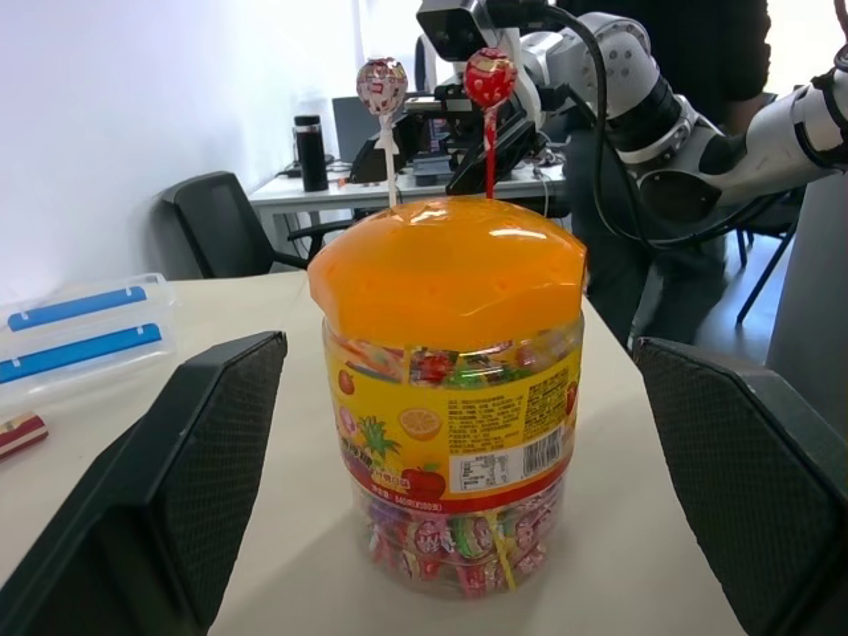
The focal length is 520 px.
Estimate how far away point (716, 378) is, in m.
0.075
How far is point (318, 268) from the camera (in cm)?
23.0
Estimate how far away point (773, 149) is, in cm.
36.7
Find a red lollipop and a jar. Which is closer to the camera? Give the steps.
Red lollipop: at (490, 72), depth ~ 26.4 cm
Jar: at (448, 297), depth ~ 20.2 cm
Compare the depths: 20.2 < 26.4
Answer: jar
